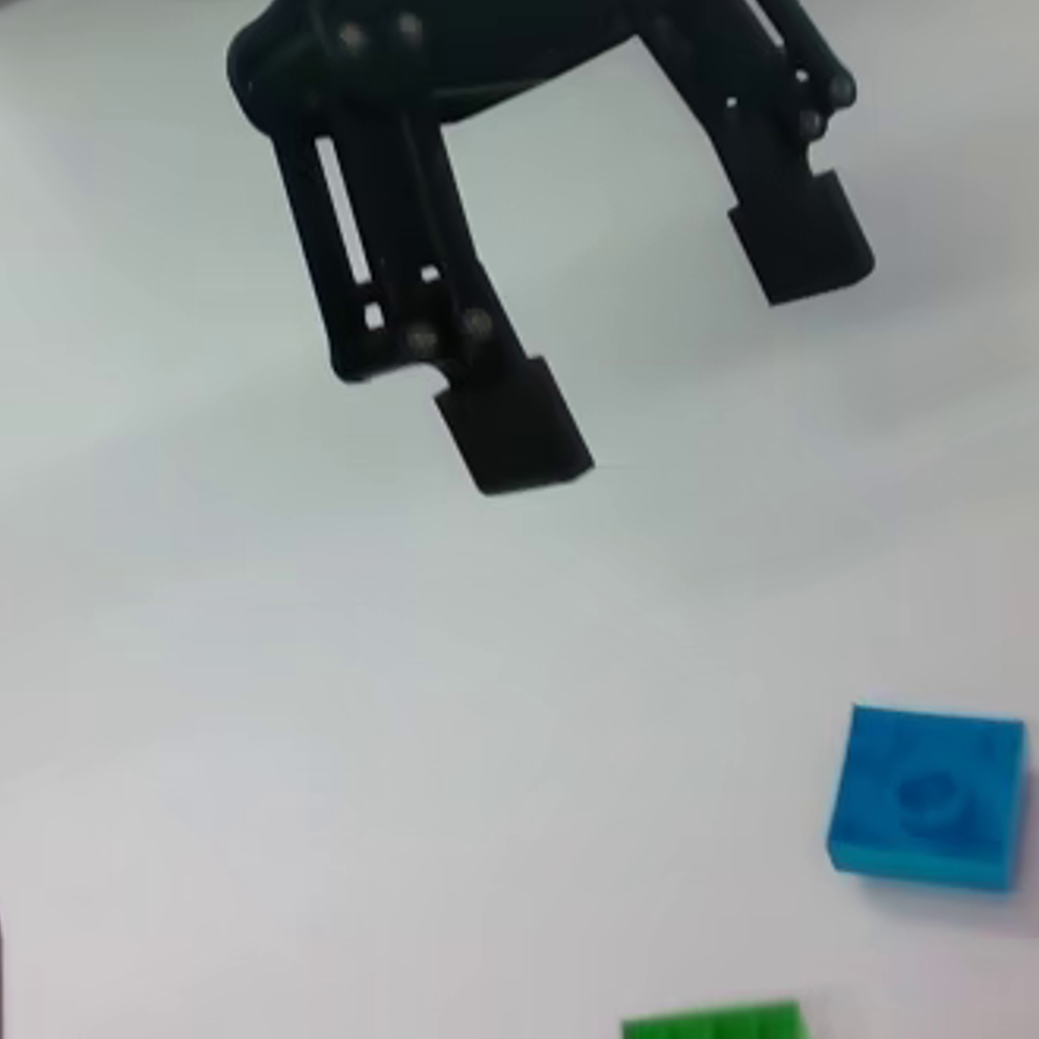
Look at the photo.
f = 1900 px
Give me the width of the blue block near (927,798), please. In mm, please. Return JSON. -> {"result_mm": 33}
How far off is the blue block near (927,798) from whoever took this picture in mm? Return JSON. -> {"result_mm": 354}
